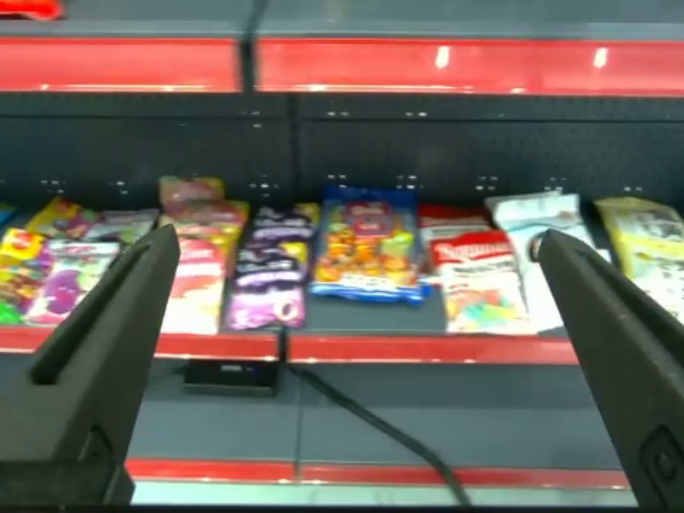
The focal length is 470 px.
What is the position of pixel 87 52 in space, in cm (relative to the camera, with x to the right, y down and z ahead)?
(-20.3, -16.3, 36.7)

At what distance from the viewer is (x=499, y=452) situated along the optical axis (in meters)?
0.936

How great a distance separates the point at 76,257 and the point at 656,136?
3.086 feet

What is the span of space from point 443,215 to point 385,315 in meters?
0.238

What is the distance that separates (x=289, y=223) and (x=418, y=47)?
0.454m

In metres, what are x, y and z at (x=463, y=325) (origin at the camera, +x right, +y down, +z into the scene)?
(0.170, 0.098, 0.661)

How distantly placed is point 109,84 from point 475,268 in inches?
20.57

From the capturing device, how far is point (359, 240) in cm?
73.1

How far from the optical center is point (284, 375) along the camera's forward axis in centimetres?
102.0

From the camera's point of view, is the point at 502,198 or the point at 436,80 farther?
the point at 502,198

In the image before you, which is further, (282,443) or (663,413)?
(282,443)

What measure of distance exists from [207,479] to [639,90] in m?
0.963

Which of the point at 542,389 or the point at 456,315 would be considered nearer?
the point at 456,315

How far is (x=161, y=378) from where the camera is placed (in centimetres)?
100.7

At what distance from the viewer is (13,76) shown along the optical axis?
37.6 cm

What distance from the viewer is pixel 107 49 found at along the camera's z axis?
0.366m

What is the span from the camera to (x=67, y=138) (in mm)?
754

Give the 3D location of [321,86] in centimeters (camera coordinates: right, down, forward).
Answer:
(-1.7, -13.5, 37.4)

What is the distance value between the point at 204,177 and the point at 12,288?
1.118 ft

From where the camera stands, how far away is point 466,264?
0.697 m

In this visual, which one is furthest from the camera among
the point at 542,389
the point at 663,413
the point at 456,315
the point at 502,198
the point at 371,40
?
the point at 542,389

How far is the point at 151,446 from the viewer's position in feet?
2.998

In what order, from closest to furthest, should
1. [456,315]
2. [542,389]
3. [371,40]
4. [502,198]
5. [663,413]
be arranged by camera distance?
[663,413], [371,40], [456,315], [502,198], [542,389]
